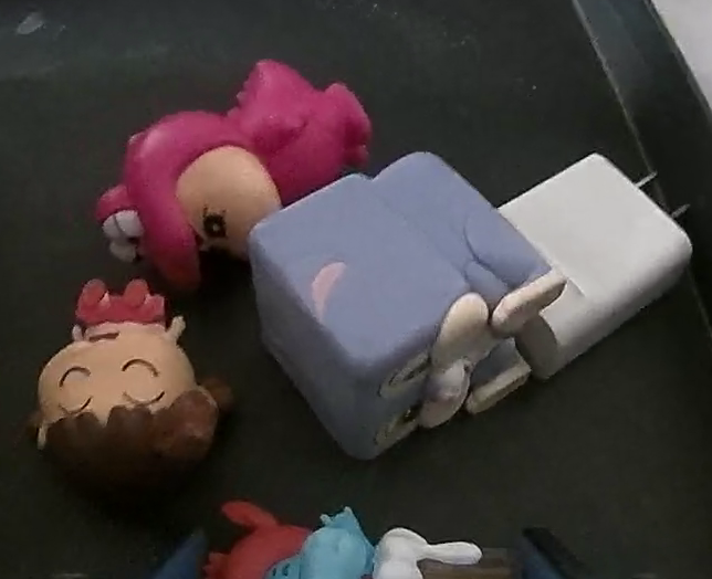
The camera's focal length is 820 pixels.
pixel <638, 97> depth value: 223 millimetres
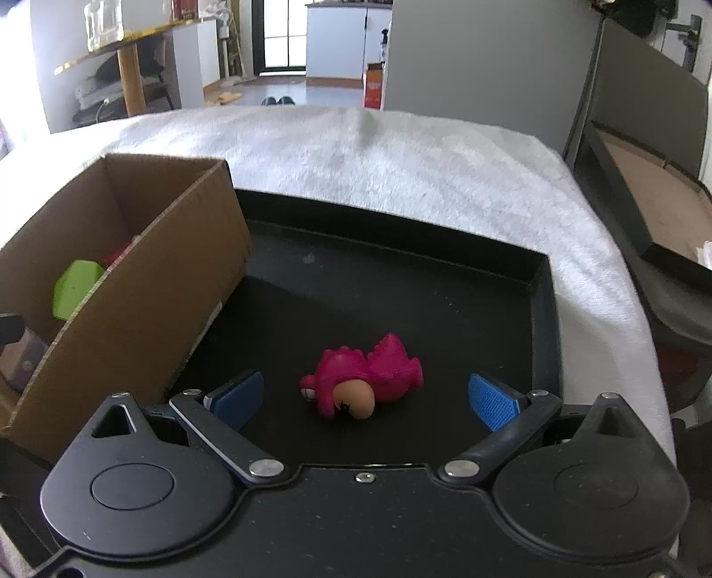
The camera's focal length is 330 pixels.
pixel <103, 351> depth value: 114 millimetres
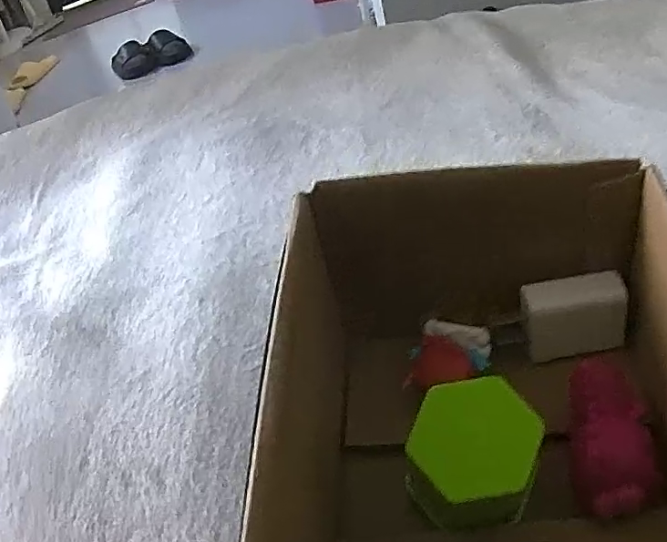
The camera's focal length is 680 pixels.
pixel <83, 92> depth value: 2044 millimetres
